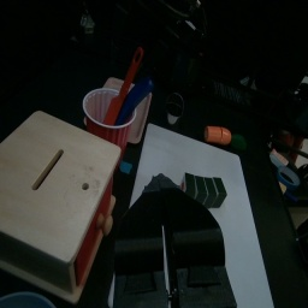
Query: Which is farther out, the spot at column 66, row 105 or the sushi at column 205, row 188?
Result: The spot at column 66, row 105.
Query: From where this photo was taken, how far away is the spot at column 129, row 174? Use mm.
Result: 417 millimeters.
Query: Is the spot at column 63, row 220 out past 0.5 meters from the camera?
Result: No.
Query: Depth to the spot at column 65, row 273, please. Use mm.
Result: 214 millimeters.
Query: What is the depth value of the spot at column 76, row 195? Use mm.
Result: 233 millimeters.
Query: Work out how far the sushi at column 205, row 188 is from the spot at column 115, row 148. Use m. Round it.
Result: 0.20 meters.
